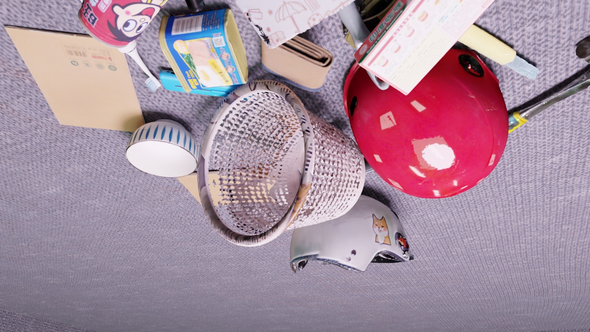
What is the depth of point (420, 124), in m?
0.504
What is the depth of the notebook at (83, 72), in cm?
64.0
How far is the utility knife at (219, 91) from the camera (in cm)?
62.7
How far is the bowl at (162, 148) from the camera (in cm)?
71.4
